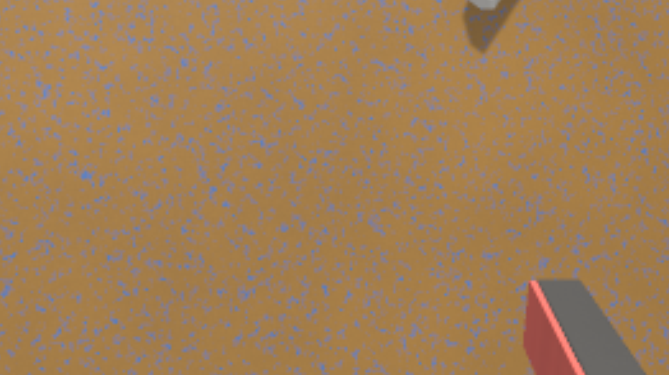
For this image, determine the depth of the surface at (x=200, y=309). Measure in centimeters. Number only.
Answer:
21.5
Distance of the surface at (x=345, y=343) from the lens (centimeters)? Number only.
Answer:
22.3
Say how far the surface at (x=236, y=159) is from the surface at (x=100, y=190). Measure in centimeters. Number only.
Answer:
2.8
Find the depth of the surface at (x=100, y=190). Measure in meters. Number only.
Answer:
0.214
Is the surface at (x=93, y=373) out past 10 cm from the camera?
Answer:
Yes.
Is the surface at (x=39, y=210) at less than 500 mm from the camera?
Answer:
Yes.
